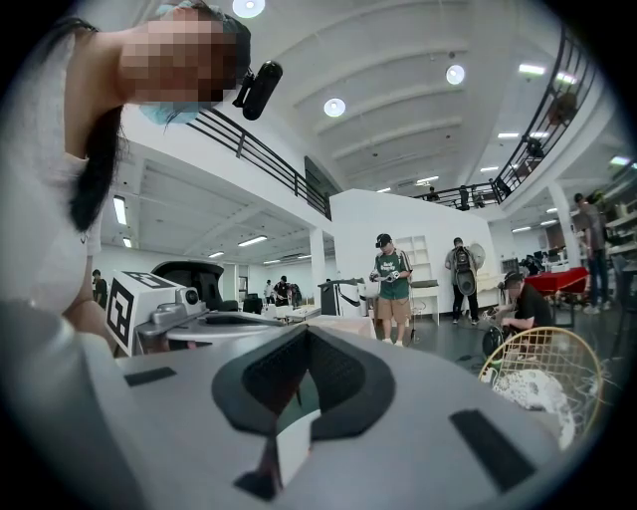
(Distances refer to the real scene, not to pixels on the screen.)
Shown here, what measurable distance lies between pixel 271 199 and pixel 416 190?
7.685 metres

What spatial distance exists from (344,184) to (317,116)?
2.940 meters

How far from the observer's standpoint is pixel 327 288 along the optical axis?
273.9cm

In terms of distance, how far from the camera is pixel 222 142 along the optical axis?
176.7cm

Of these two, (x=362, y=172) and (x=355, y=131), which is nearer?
(x=355, y=131)

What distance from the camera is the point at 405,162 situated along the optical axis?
533.3 cm

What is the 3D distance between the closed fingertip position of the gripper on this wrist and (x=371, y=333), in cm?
163.2

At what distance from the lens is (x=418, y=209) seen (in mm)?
3072

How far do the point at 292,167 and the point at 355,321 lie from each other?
3.328 m

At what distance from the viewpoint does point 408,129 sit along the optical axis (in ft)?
12.521

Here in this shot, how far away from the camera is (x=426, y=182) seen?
5836mm

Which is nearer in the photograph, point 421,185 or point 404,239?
point 404,239

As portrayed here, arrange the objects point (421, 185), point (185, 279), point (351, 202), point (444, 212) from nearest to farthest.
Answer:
point (185, 279)
point (444, 212)
point (351, 202)
point (421, 185)

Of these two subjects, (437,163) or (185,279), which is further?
(437,163)

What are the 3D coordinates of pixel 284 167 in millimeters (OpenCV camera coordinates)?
(-618, -2001, 3181)

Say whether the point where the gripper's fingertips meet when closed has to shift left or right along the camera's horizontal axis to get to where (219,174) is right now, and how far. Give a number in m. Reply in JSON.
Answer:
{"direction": "left", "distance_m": 1.175}

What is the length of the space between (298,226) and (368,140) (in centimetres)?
429.7

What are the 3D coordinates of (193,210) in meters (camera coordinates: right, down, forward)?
(-2.374, -0.874, 2.522)

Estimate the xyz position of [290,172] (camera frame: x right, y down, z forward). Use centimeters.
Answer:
(-49.4, -194.2, 331.9)

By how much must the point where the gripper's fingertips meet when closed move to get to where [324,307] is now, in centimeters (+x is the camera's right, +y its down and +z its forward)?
(27.4, 95.7, 261.2)

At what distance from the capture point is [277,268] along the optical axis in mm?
6464

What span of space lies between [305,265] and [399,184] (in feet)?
20.658

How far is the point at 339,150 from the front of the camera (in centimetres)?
512.4

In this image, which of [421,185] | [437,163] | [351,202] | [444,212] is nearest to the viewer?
[444,212]

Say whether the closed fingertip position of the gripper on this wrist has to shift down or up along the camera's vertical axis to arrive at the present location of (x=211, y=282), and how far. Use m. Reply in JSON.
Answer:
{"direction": "down", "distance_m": 0.047}

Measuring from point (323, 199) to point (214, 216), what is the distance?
306.7 cm

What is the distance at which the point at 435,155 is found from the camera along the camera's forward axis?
4.597 meters
